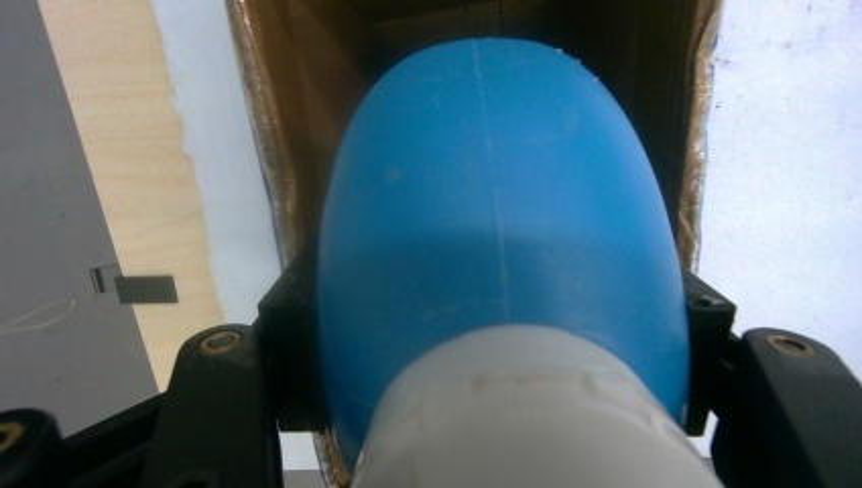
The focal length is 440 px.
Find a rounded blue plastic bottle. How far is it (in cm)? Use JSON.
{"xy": [495, 218], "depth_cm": 6.8}
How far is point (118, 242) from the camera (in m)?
0.31
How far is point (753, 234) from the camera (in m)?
0.26
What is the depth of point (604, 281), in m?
0.07
